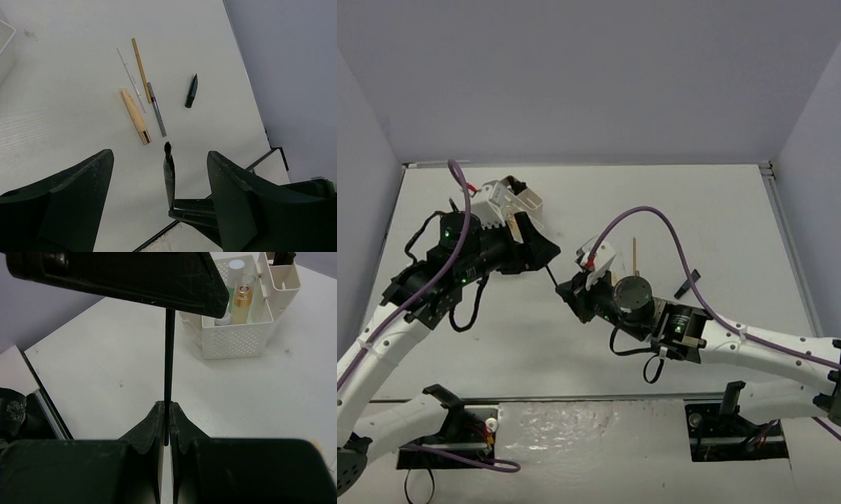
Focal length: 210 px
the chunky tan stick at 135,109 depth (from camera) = 446 mm
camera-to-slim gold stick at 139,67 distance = 483 mm
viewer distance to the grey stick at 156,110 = 489 mm
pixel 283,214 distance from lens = 53 mm
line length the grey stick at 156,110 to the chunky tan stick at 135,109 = 59 mm
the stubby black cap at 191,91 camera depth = 550 mm
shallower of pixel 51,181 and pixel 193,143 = Pixel 51,181
